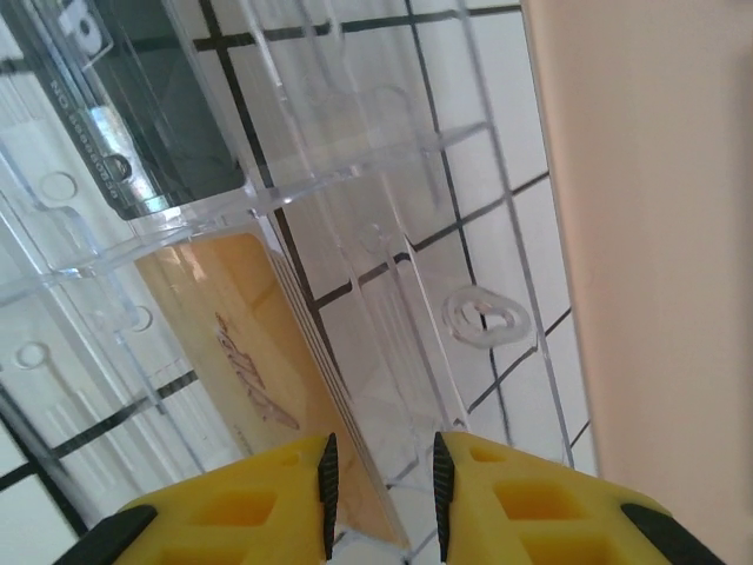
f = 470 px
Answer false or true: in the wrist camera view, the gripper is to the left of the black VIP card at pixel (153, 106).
False.
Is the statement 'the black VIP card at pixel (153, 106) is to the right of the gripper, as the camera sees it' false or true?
False.
